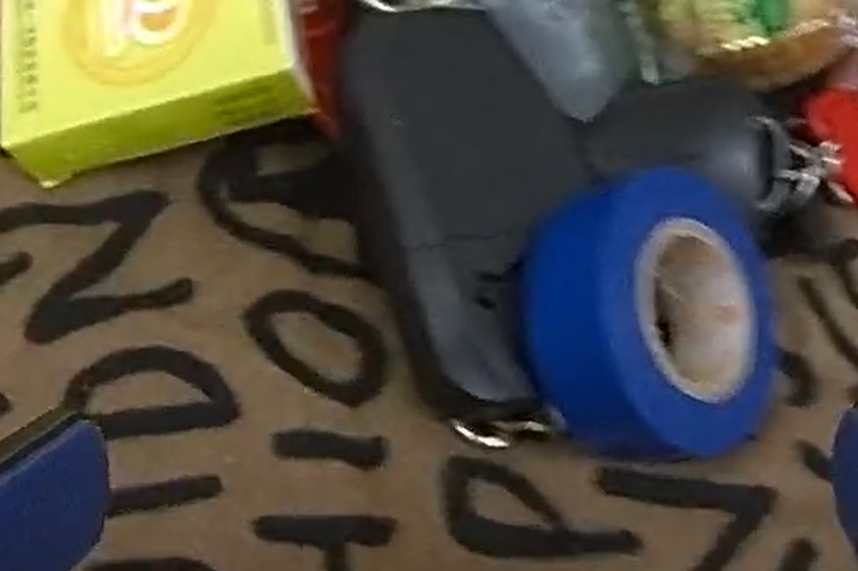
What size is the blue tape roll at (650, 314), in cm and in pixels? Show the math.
Physical span ≈ 5.4 cm
Opposite edges: (634, 176), (662, 457)
Apparent span = √((662 - 634)² + (457 - 176)²) = 282 px
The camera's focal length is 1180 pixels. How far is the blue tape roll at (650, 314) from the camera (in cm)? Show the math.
Depth = focal length × physical span / apparent span = 1180 × 5.4 / 282 = 22.6 cm
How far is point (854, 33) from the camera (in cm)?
27.8
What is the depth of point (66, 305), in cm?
23.1
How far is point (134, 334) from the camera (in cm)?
23.0
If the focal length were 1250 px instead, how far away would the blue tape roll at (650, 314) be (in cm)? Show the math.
Depth = focal length × physical span / apparent span = 1250 × 5.4 / 282 = 23.9 cm
